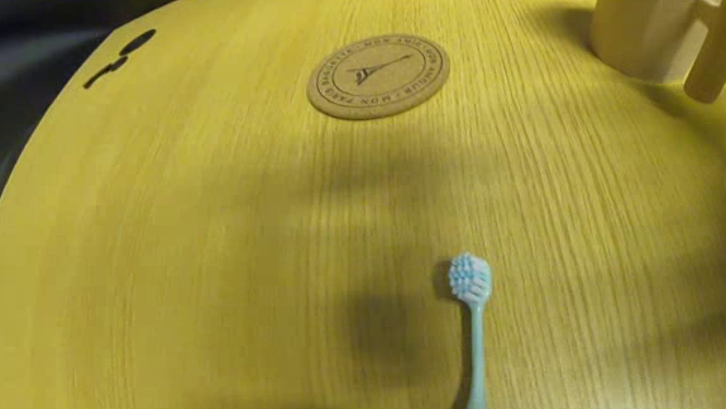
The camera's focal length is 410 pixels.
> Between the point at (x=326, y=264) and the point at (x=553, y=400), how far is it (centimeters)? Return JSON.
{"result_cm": 11.7}
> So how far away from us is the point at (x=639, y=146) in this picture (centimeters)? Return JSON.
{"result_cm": 17.6}
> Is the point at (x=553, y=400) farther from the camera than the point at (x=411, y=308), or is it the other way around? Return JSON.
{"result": "point at (x=411, y=308)"}
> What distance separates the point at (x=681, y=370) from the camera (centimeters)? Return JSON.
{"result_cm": 11.1}
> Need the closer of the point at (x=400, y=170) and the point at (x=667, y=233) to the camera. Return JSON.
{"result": "point at (x=667, y=233)"}
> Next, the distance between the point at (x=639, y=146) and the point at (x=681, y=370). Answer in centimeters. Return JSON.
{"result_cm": 13.3}
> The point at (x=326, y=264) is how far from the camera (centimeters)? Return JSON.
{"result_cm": 18.2}
